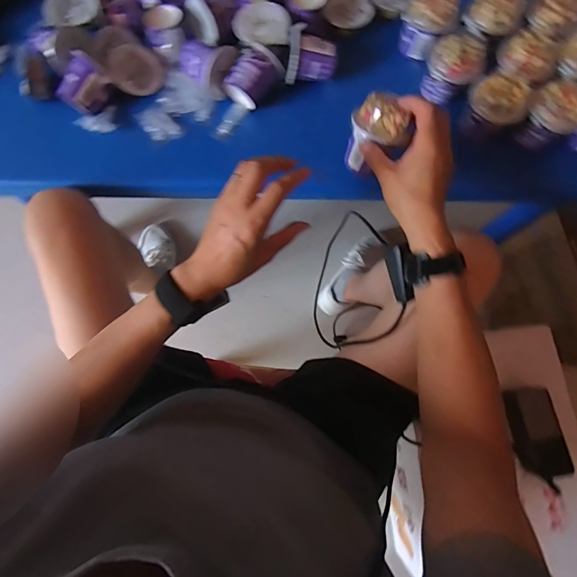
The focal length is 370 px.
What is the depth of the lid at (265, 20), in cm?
49.8
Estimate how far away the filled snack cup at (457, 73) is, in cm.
49.2
